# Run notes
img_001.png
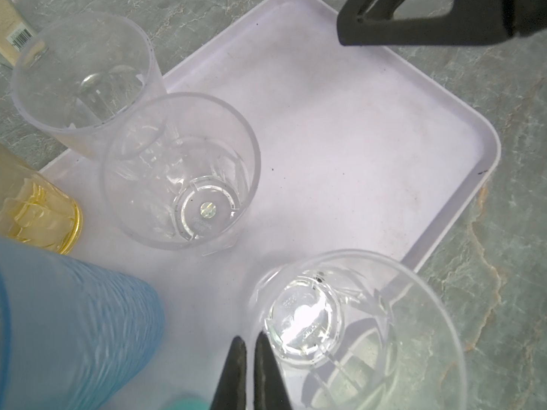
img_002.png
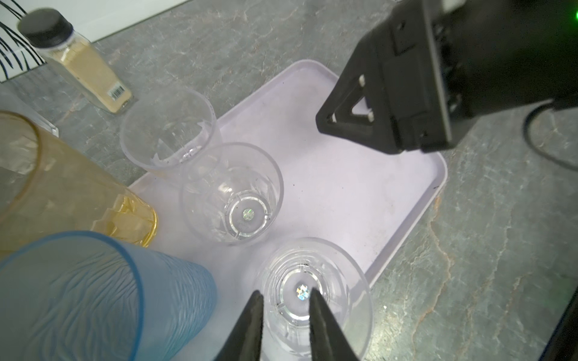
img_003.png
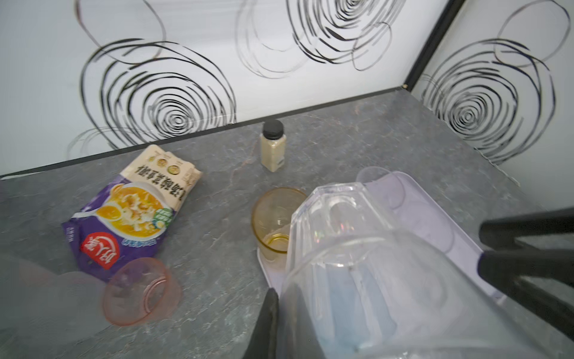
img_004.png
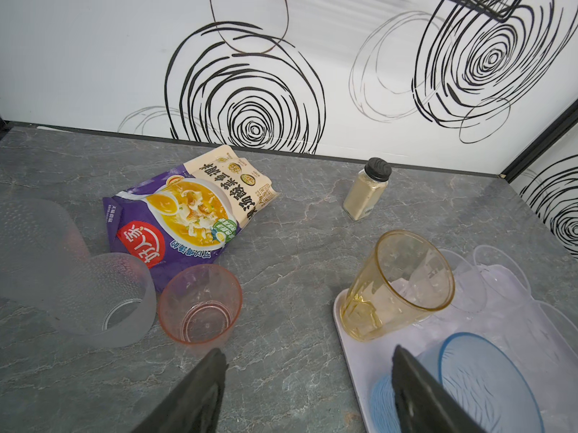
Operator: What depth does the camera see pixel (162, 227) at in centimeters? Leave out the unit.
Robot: 35.5
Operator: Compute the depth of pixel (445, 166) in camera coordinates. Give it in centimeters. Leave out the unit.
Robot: 65.0
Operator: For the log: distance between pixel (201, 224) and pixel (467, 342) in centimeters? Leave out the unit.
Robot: 34.0
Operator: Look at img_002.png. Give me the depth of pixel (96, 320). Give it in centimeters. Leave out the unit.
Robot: 14.0
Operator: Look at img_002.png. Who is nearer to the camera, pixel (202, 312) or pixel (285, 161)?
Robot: pixel (202, 312)
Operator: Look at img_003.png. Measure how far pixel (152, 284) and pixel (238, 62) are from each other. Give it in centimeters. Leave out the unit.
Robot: 45.3
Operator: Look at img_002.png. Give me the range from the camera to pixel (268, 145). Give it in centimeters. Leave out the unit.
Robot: 28.1
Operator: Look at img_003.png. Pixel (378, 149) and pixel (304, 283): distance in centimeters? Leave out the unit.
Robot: 49.2
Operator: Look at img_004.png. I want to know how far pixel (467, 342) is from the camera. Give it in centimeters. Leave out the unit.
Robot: 19.5
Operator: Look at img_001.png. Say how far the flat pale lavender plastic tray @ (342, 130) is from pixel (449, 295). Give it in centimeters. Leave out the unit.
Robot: 15.4
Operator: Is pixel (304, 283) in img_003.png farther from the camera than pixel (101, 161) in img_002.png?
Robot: No.
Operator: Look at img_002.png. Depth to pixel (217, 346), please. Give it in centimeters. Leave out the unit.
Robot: 20.0
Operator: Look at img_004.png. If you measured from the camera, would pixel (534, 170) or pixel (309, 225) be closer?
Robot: pixel (309, 225)
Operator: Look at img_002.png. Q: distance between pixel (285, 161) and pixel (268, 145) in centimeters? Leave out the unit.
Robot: 3.2
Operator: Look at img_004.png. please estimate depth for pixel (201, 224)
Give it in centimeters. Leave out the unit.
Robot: 36.6
